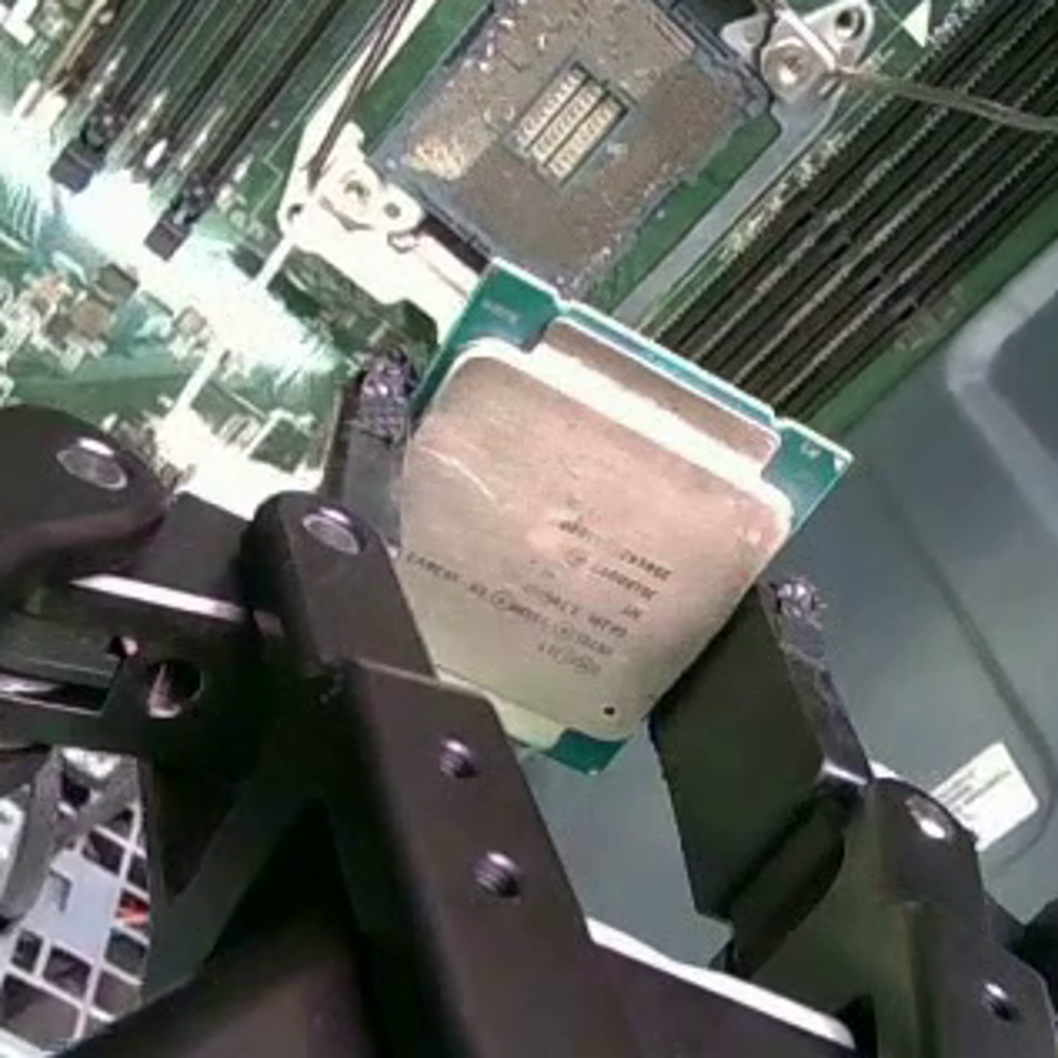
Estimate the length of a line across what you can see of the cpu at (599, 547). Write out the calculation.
Physical size ≈ 4.3 cm
Endpoints: (408, 439), (727, 620)
Apparent size = √((727 - 408)² + (620 - 439)²) = 367 px
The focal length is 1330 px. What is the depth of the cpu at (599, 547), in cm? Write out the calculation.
Distance = focal length · physical size / apparent size = 1330 · 4.3 / 367 = 15.6 cm
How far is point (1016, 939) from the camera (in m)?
0.12
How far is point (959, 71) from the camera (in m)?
0.25
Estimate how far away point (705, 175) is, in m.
0.26
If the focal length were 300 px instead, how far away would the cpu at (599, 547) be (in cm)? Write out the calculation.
Distance = focal length · physical size / apparent size = 300 · 4.3 / 367 = 3.5 cm
